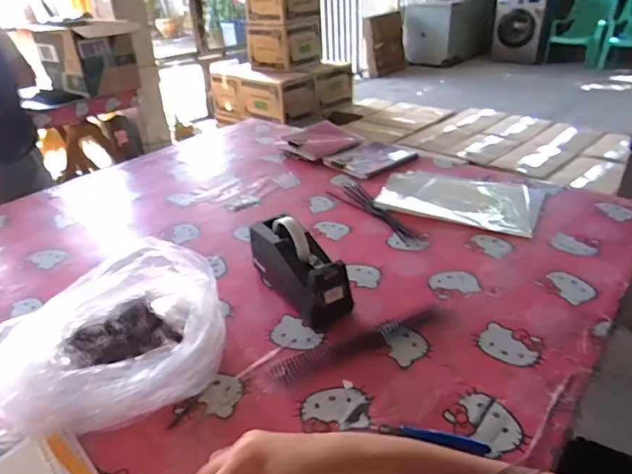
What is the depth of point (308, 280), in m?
0.706
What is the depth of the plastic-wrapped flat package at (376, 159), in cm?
126.5
